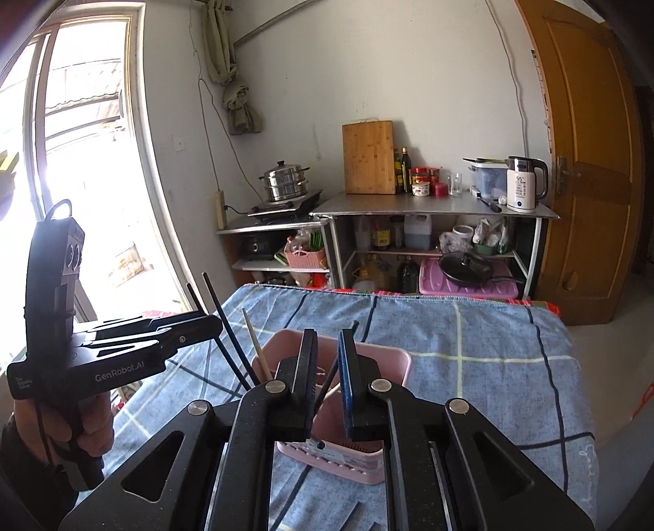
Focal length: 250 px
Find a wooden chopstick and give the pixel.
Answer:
256,343
